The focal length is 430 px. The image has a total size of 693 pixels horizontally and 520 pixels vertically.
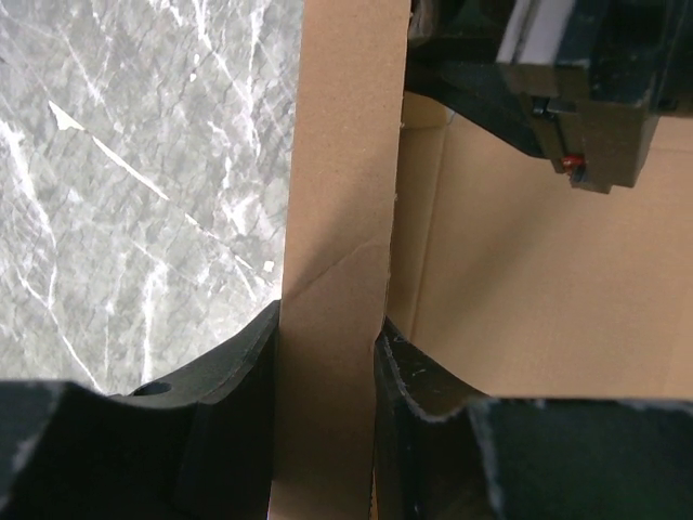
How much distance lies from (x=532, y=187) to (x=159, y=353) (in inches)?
9.69

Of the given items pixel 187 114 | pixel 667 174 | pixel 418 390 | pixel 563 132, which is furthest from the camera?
pixel 187 114

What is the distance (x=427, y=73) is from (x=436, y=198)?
0.333 feet

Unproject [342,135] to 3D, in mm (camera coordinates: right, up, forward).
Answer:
(-1, 32, 107)

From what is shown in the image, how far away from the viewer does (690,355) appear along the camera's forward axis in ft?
0.74

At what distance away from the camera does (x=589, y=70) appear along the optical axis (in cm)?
4.6

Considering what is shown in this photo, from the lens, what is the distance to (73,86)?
0.26 m

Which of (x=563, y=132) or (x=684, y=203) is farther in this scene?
(x=684, y=203)

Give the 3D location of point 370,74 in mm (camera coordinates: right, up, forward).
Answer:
(6, 47, 105)

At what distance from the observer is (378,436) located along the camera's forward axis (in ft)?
0.10

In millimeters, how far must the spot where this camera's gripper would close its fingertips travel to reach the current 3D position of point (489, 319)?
123

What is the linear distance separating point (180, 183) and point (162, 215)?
23 mm

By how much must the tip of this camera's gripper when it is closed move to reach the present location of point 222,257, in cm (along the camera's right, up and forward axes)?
(-6.9, 2.1, 11.1)

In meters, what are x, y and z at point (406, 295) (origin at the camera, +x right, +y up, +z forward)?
(0.035, -0.018, 0.239)

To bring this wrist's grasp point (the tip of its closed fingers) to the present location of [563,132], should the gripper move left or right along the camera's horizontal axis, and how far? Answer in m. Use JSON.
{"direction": "right", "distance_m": 0.056}

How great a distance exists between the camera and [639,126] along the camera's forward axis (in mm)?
68

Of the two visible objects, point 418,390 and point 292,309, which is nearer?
point 418,390

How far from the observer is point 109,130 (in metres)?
0.26

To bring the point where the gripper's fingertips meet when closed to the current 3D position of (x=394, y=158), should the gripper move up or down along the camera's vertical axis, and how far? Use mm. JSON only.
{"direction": "up", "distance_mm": 44}

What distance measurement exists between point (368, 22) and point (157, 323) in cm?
23.1

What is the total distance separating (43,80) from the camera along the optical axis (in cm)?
26.5

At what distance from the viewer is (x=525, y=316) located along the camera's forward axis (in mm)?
234

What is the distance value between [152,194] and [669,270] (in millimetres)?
299

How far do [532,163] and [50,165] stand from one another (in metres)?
0.29

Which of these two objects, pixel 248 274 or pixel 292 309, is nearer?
pixel 292 309

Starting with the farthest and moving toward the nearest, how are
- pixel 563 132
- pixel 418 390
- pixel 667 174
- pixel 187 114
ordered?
1. pixel 187 114
2. pixel 667 174
3. pixel 563 132
4. pixel 418 390

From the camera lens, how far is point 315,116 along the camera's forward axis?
107 millimetres
